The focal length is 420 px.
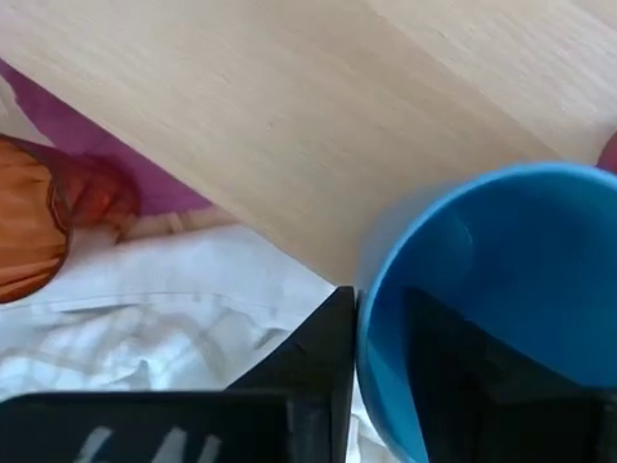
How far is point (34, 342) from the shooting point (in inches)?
11.86

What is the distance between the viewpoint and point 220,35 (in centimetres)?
17.6

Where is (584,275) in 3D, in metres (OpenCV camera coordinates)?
(0.083, 0.013, 0.118)

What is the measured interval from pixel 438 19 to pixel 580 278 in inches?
4.75

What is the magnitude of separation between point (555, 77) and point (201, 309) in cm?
26.5

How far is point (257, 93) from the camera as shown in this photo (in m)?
0.179

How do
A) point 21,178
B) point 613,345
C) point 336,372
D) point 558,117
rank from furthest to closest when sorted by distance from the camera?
point 21,178 > point 558,117 > point 613,345 > point 336,372

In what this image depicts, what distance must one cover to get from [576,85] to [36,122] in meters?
0.353

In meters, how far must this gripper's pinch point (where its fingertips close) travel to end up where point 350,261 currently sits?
0.081

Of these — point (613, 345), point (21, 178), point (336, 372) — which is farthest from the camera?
point (21, 178)

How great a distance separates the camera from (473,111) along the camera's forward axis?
0.178 meters

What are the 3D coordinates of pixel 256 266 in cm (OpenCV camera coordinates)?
(-3.8, 2.7, 32.1)

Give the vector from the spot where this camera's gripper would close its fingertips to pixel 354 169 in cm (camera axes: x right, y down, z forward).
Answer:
(0.0, -4.6, 7.5)

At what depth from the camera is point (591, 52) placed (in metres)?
0.173

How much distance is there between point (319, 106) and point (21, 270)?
214 mm

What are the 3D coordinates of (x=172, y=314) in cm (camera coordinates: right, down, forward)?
(-10.0, 6.2, 31.9)

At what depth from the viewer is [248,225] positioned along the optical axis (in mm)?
187

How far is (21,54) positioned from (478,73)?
7.50 inches

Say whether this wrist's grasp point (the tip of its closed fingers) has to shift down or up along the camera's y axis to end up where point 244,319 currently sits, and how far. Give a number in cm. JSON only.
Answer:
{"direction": "down", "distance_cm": 4.6}

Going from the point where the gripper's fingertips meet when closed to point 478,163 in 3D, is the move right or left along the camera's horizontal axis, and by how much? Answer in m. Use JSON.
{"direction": "right", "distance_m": 0.056}

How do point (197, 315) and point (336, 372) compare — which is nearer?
point (336, 372)

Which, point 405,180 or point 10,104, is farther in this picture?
point 10,104

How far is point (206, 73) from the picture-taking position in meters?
0.178

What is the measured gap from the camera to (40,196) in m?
0.318

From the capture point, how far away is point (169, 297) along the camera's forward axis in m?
0.319

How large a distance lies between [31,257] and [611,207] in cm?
32.2

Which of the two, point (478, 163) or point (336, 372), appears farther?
point (478, 163)
